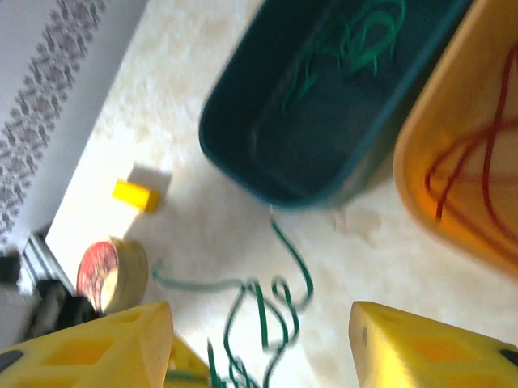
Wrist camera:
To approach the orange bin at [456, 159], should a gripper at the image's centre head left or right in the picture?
right
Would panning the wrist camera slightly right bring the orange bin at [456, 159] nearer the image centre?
yes
